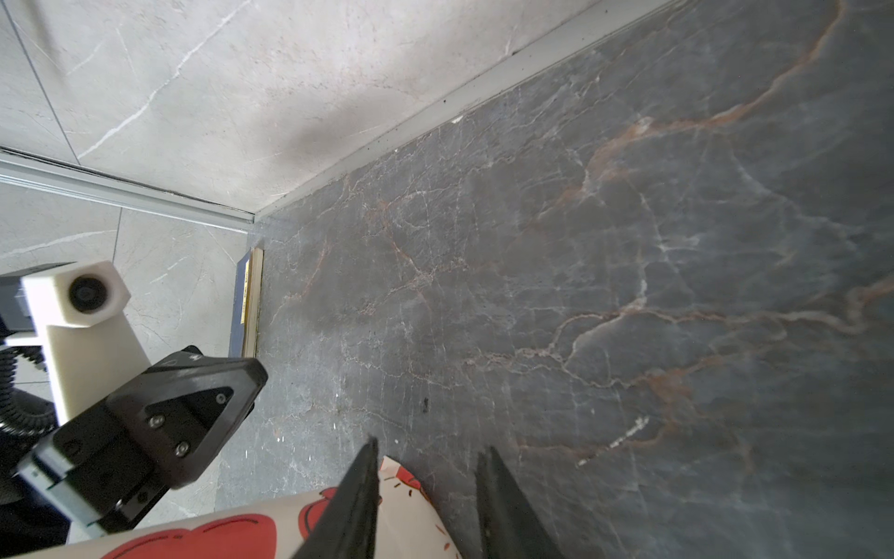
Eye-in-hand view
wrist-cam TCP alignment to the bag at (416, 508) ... 0.5 cm to the left, then 8.8 cm down
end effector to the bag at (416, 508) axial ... 3.5 cm
